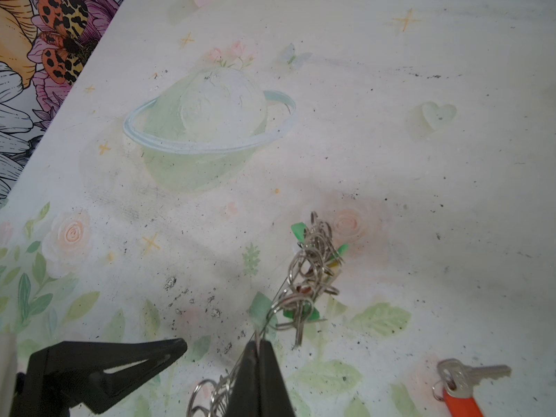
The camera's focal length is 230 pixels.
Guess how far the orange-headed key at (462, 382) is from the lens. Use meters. 0.206 m.
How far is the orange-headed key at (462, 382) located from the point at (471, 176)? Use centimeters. 18.2 cm.
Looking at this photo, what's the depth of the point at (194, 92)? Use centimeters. 36.0 cm.
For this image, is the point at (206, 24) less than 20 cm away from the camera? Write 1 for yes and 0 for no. 0
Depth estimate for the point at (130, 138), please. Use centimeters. 35.6 cm.
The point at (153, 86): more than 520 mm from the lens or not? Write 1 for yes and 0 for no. 0
